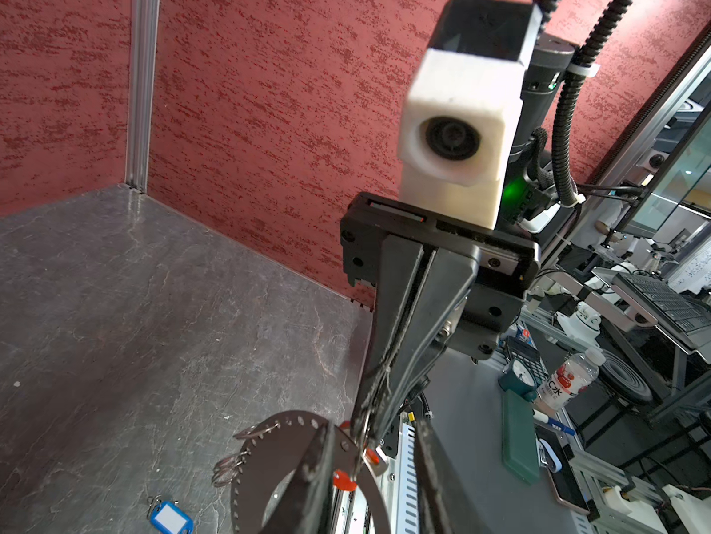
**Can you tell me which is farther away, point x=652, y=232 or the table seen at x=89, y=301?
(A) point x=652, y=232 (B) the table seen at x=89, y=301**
A

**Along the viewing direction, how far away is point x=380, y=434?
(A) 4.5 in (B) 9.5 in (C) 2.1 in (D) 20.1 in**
A

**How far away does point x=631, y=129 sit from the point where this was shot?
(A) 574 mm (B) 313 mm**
A

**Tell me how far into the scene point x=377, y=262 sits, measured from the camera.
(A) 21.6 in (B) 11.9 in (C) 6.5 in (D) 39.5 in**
C

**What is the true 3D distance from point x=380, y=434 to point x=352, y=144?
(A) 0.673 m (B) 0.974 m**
A

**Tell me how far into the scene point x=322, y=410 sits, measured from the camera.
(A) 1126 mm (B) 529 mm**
B

